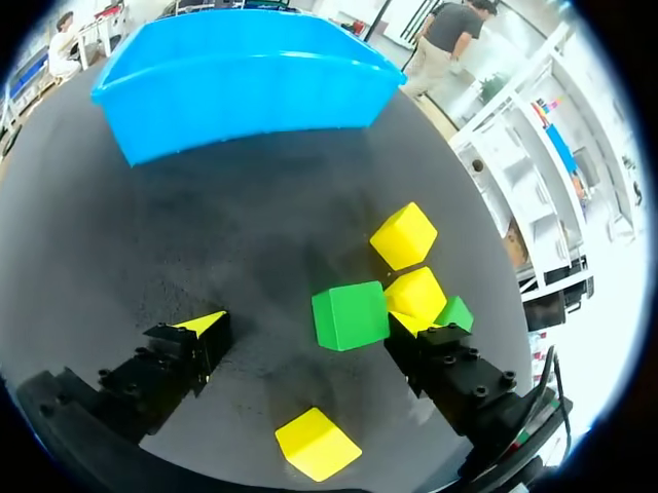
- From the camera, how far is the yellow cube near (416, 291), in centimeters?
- ~10.7 centimeters
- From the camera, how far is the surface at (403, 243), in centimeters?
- ~12.3 centimeters
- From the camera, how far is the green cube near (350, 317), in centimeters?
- ~9.2 centimeters
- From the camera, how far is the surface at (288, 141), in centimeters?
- ~15.1 centimeters
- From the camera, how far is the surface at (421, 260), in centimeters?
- ~12.1 centimeters
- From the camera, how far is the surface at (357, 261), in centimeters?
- ~13.2 centimeters
